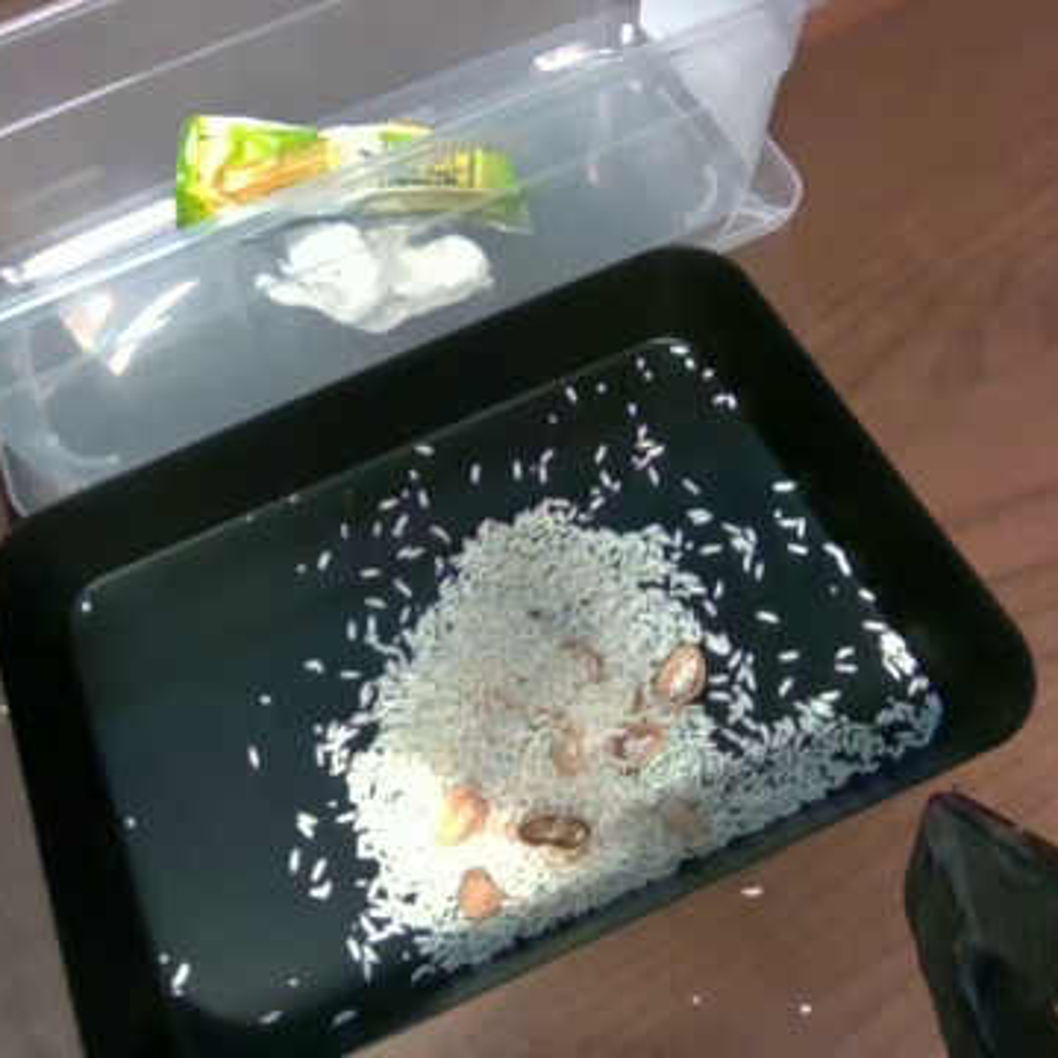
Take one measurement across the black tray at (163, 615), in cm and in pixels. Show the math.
Actual size ~ 27.2 cm
Opposite edges: (41, 848), (898, 476)
Size in pixels = sqrt((898 - 41)**2 + (848 - 476)**2) = 934 px
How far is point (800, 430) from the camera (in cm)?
30.9
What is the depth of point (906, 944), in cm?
25.8
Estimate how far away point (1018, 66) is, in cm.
38.9
